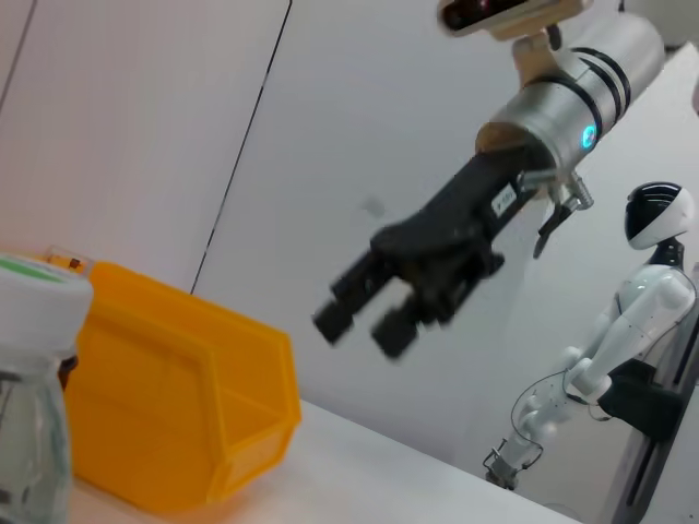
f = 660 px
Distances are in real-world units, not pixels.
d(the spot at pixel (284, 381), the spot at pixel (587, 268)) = 1.99 m
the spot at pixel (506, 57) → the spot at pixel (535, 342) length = 1.69 m
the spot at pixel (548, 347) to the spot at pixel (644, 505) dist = 0.64 m
